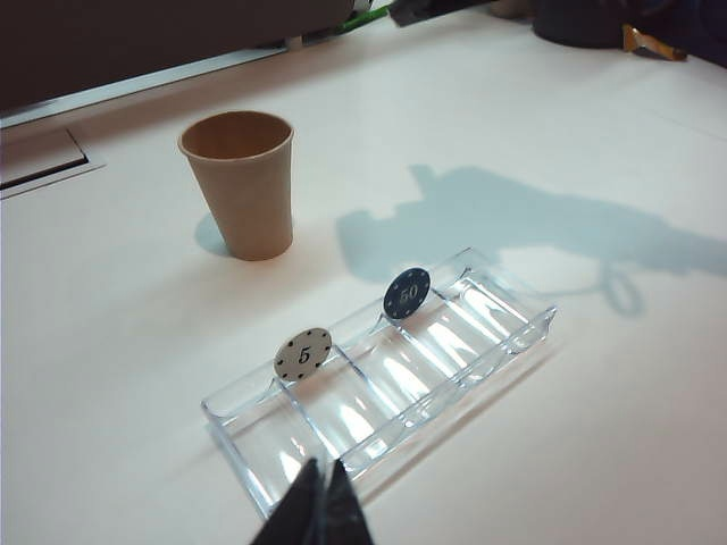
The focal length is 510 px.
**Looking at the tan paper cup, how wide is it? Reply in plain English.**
About 2.4 inches.

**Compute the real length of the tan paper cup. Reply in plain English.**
Roughly 4.2 inches at its longest.

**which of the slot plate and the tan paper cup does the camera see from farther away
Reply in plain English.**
The slot plate.

